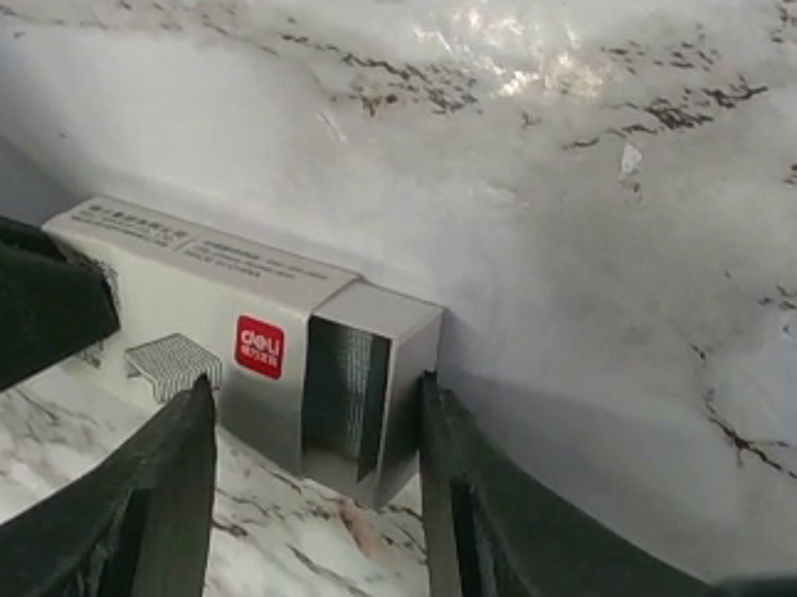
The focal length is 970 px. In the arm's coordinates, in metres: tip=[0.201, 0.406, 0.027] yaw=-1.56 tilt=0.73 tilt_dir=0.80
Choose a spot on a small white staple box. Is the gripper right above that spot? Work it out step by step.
Small white staple box: at (312, 356)
Going straight down, the gripper lands at: (315, 414)
Gap right in the picture ≈ 0.001 m
Gap up in the picture ≈ 0.010 m
Picture right, in the arm's axes = (cos(yaw), sin(yaw)) = (cos(-1.56), sin(-1.56)) = (0.011, -1.000)
Picture up, in the arm's axes = (-sin(yaw), cos(yaw)) = (1.000, 0.011)
Move = gap right · picture right + gap up · picture up = 0.001 · (0.011, -1.000) + 0.010 · (1.000, 0.011) = (0.010, -0.001) m
Target = tip + move = (0.201, 0.406) + (0.010, -0.001) = (0.211, 0.405) m
Distance to move = √(0.010² + (-0.001)²) = 0.010 m
Lined up (within 0.02 m)? 0.010 < 0.02, so yes
